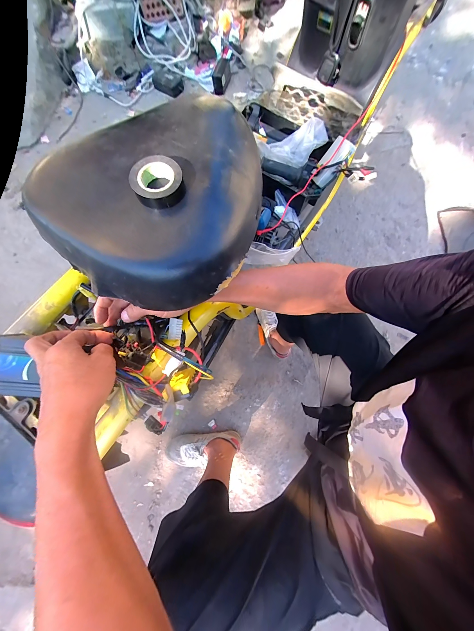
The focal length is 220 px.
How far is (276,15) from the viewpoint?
1128mm

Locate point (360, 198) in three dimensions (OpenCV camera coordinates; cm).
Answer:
(60.9, -57.8, 108.7)

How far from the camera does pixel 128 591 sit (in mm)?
167

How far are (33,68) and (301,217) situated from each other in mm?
1608

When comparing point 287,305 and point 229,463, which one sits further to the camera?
point 229,463

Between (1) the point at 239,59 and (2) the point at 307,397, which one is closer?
(2) the point at 307,397

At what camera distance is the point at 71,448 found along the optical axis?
0.621 ft

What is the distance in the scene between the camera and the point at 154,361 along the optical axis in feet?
1.16

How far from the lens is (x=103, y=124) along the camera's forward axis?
1209 millimetres

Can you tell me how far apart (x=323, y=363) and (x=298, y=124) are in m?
0.67

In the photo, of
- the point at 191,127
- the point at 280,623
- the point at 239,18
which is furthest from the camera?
the point at 239,18

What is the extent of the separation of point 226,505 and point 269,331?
20.81 inches

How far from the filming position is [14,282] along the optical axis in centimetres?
98.9

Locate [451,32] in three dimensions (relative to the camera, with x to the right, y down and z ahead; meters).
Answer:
(1.270, -1.680, 1.310)

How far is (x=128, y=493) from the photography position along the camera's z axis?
2.568 ft

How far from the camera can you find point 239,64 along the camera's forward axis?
1.12 meters

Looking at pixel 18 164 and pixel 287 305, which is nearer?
pixel 287 305

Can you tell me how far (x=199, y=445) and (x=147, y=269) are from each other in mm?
709

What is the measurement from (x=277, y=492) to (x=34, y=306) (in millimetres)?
882

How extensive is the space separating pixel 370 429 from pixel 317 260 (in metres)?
0.82

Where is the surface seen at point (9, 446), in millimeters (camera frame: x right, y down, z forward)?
(-311, 178, 301)

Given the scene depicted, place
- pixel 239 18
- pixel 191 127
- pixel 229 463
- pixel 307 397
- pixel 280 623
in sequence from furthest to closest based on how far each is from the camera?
1. pixel 239 18
2. pixel 307 397
3. pixel 229 463
4. pixel 280 623
5. pixel 191 127

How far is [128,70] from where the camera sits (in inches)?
47.42
